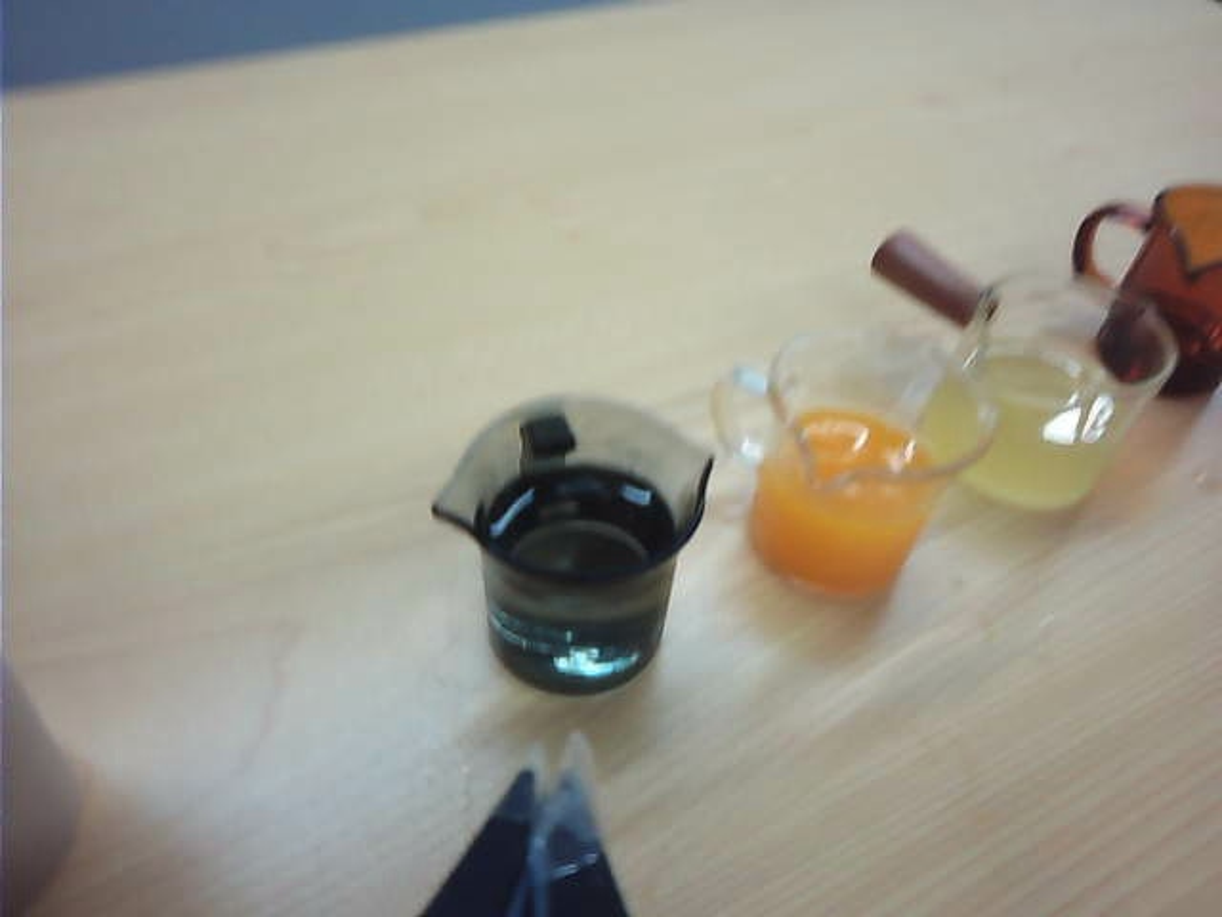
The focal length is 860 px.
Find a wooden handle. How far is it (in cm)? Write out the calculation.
Position in the image: (905, 258)
Endpoints: (882, 245), (975, 306)
Span in pixels = sqrt((975 - 882)**2 + (306 - 245)**2) = 111 px
Actual span ~ 4.0 cm
Depth = focal length * actual span / span in pixels = 860 * 4.0 / 111 = 31.0 cm
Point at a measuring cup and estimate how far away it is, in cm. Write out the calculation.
Position in the image: (850, 459)
Endpoints: (756, 490), (994, 414)
Span in pixels = sqrt((994 - 756)**2 + (490 - 414)**2) = 250 px
Actual span ~ 6.7 cm
Depth = focal length * actual span / span in pixels = 860 * 6.7 / 250 = 23.0 cm
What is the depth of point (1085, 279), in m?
0.324
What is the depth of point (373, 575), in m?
0.252
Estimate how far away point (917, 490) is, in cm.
22.8
